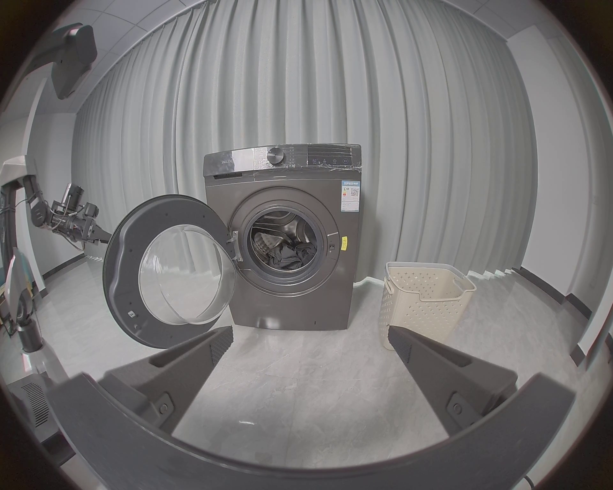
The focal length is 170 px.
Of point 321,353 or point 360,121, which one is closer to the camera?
point 321,353

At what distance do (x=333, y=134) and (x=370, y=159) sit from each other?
28.2 centimetres

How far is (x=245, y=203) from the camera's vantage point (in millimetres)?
592

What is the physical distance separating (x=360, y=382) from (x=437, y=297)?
598 millimetres

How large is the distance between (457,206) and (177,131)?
220.4 cm

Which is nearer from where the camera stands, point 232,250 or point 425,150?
point 232,250

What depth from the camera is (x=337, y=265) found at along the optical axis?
657 mm

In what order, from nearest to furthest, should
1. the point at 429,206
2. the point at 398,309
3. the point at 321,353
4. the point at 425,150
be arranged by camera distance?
the point at 398,309 → the point at 321,353 → the point at 425,150 → the point at 429,206

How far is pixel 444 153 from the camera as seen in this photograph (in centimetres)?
84.4

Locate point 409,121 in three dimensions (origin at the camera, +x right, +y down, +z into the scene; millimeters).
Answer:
(672, -807, 819)

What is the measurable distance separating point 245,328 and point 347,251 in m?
0.665

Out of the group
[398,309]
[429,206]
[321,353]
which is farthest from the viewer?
[429,206]

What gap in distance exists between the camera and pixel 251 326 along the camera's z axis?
812 mm

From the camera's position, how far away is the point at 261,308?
74.6cm

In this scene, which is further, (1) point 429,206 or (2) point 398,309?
(1) point 429,206

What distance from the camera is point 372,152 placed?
93.0 centimetres

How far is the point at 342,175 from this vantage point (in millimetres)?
541

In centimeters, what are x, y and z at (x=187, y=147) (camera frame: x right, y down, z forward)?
(-91.7, -75.4, 100.2)

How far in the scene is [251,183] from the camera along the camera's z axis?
1.838ft

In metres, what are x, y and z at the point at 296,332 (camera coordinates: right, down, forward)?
(-0.051, 0.451, 0.789)

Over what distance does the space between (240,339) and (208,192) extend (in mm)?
699

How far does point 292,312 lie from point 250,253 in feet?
1.106

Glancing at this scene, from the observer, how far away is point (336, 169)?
0.532 meters
